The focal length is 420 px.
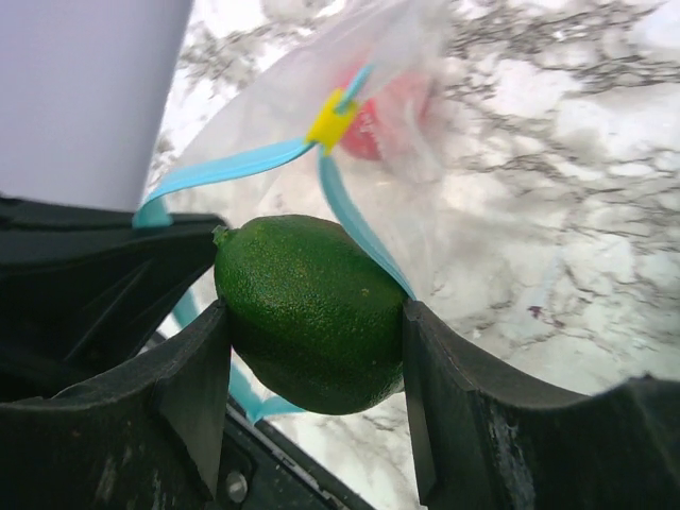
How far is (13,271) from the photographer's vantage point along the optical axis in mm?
127

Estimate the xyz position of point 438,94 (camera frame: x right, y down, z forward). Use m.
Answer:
(0.078, -0.135, 0.342)

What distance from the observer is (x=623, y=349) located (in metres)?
0.26

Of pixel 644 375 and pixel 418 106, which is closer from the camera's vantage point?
pixel 644 375

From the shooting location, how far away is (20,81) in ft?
1.57

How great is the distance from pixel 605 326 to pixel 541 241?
0.224 ft

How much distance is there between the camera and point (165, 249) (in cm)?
15.9

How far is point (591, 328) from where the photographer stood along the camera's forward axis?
27.2 centimetres

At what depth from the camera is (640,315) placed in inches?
10.14

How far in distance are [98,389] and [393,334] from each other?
8.5cm

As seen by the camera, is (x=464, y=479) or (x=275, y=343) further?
(x=275, y=343)

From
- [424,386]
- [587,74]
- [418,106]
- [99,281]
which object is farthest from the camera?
[418,106]

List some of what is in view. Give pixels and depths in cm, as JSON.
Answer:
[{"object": "round dark-green toy fruit", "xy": [309, 308], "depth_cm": 12.8}]

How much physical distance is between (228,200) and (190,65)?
203 mm

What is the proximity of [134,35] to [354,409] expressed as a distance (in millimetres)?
610

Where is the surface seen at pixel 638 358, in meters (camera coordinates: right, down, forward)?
(0.184, 0.063, 0.257)

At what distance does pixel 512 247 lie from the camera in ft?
0.99

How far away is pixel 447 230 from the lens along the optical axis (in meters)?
0.33
